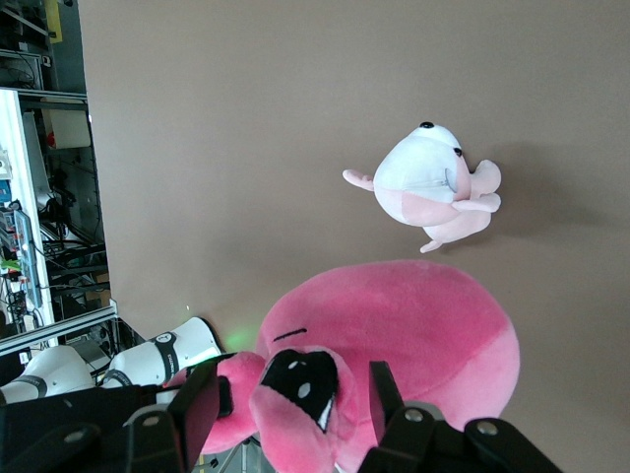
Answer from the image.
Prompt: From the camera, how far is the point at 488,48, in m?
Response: 0.468 meters

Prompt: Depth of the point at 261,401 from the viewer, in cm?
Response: 13.9 centimeters

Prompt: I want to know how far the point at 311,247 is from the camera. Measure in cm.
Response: 73.4 centimeters

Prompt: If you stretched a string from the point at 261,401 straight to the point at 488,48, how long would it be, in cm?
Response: 50.0 centimeters

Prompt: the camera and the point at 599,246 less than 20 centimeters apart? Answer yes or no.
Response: No

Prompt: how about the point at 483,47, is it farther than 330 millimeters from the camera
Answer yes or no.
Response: Yes

